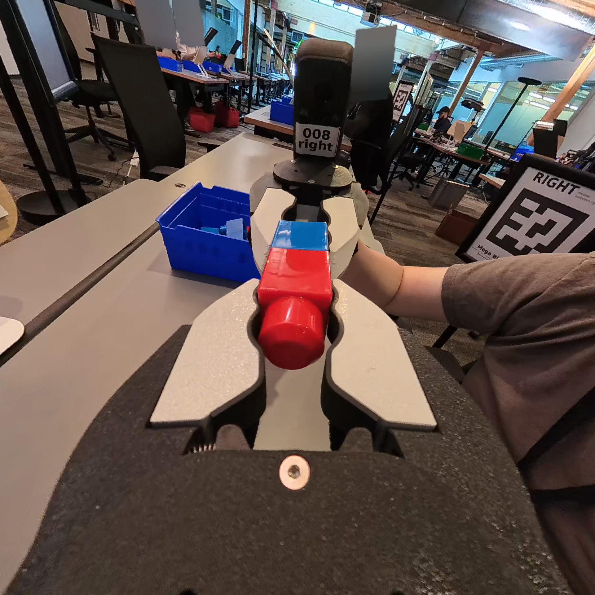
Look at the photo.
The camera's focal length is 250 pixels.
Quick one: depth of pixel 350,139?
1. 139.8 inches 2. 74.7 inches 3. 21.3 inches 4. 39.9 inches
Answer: 2
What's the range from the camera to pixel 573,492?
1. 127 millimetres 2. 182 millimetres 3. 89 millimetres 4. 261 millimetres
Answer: 4
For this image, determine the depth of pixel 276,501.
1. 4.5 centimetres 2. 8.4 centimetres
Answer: 1
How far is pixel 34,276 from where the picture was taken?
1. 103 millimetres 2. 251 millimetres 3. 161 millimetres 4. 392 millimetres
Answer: 4
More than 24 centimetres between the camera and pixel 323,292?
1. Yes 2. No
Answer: 2
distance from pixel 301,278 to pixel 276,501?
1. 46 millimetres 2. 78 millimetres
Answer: 2
